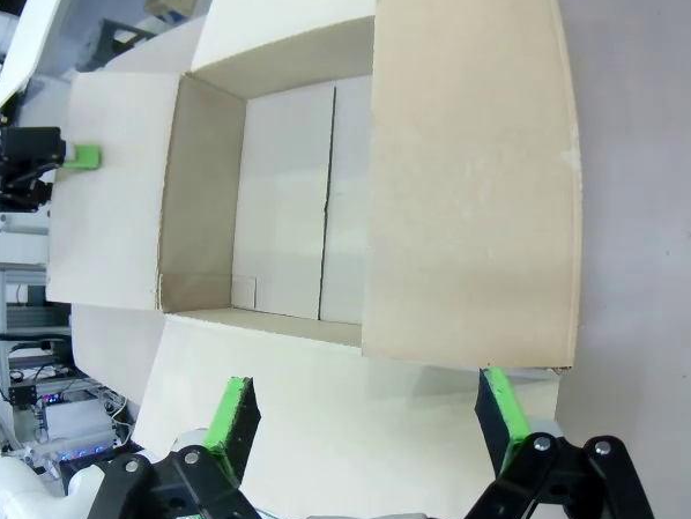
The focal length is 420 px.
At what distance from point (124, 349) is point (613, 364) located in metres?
0.631

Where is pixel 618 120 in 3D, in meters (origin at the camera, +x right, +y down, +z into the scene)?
(0.226, -0.115, 0.282)

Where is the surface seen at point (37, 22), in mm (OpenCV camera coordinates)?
(-1146, -883, 1069)

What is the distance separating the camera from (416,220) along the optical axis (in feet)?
0.747

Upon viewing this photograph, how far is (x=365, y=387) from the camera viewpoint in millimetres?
268

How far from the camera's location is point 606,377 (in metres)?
0.282

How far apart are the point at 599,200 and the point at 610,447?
26.7cm

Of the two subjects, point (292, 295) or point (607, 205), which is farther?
point (292, 295)

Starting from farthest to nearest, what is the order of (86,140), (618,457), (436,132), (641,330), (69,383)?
(69,383) > (86,140) > (641,330) > (436,132) > (618,457)

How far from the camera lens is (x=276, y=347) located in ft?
1.011

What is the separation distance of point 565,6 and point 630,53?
2.97 inches

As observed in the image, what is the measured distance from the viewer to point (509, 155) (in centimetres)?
21.7

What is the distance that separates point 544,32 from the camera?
212 mm

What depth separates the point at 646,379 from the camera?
0.265 m

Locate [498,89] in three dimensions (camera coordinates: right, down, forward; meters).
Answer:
(0.088, -0.099, 0.218)

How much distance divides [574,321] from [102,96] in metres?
0.457

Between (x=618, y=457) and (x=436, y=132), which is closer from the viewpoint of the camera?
(x=618, y=457)

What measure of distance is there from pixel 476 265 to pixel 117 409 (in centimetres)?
223.5

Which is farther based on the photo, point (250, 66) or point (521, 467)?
point (250, 66)

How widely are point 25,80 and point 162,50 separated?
0.949m

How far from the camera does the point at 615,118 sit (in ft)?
0.930

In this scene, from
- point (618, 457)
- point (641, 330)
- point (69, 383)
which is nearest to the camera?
point (618, 457)

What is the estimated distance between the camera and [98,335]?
61.6 centimetres
